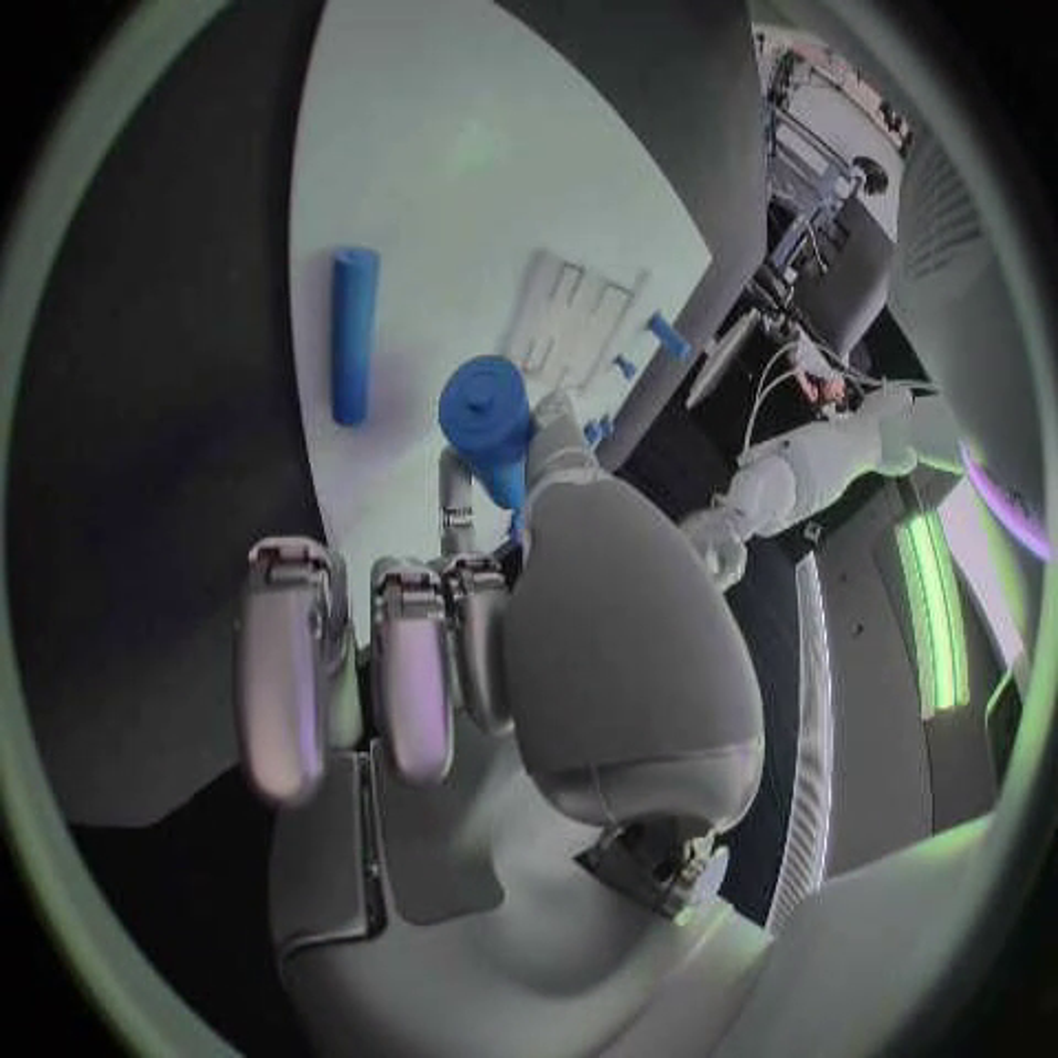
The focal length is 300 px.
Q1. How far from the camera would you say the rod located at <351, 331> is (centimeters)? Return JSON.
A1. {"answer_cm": 7.2}

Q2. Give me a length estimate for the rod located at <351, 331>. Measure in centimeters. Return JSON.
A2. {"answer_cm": 4.7}

